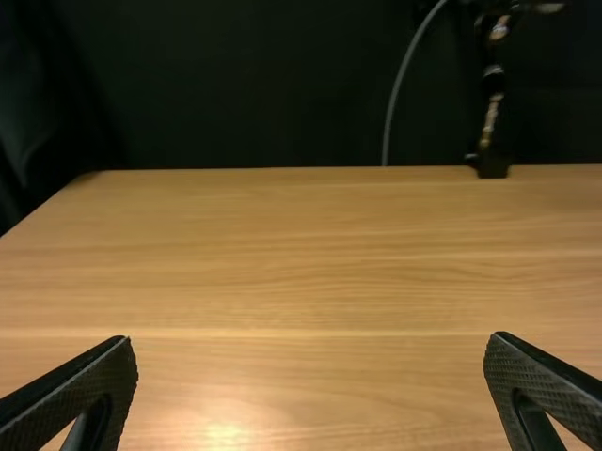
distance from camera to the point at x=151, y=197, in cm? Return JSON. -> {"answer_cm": 54.1}
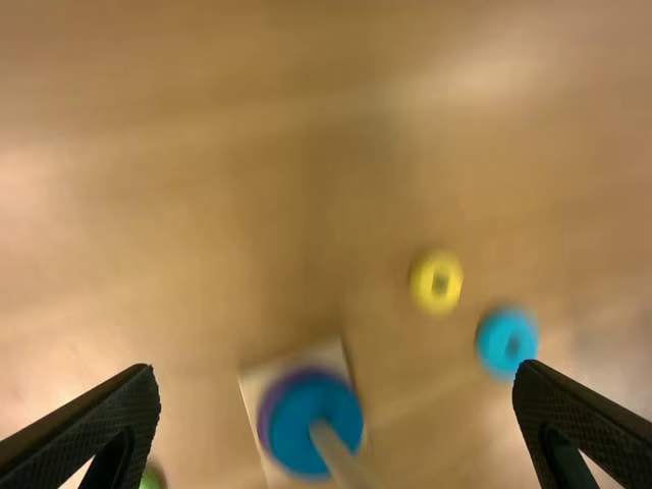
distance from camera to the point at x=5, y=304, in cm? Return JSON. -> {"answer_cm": 27.0}
